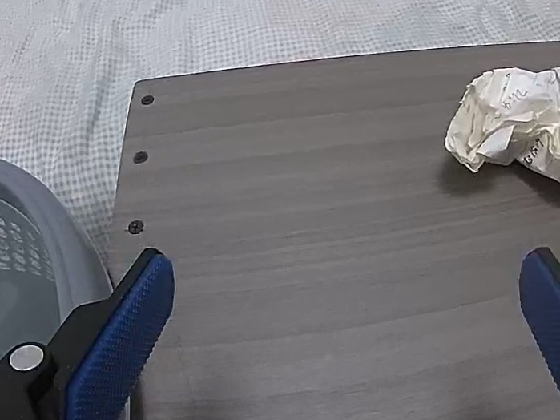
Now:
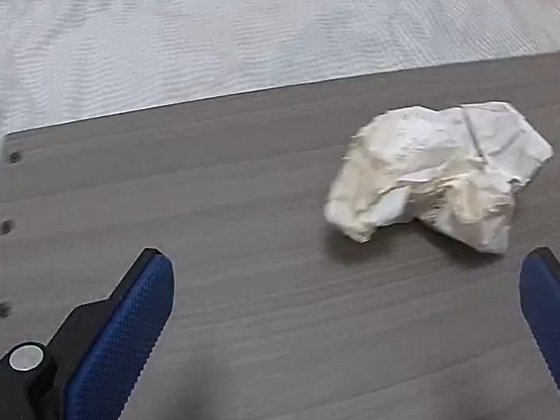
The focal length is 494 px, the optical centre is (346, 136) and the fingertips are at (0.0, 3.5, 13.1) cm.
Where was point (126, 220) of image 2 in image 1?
[252, 155]
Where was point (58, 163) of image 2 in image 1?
[188, 107]
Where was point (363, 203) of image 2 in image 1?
[473, 141]
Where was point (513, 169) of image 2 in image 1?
out of view
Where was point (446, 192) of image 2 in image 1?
[542, 136]
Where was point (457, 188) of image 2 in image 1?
[551, 133]
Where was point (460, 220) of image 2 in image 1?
[554, 157]
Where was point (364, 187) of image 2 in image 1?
[474, 128]
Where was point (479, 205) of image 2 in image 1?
out of view
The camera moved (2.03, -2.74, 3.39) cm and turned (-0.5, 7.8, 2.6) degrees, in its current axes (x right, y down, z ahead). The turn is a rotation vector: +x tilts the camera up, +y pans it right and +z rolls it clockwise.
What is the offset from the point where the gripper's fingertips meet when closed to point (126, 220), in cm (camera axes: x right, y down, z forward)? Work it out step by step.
Match in image 1: (252, 155)
Lens distortion: too large to triangulate
Estimated depth ≈ 19.9 cm
Right of the camera ≈ -9.7 cm
Down from the camera ≈ 3.7 cm
From the fingertips = (right, down, depth) − fingertips = (-9.7, 3.7, 19.9) − (0.0, 3.5, 13.1) = (-9.7, 0.2, 6.8) cm
Between the fingers? no
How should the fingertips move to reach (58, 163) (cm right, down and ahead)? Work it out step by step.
Match in image 1: (188, 107)
Lens distortion: too large to triangulate
Estimated depth ≈ 21.5 cm
Right of the camera ≈ -14.3 cm
Down from the camera ≈ 1.4 cm
From the fingertips = (right, down, depth) − fingertips = (-14.3, 1.4, 21.5) − (0.0, 3.5, 13.1) = (-14.3, -2.1, 8.4) cm
Between the fingers? no
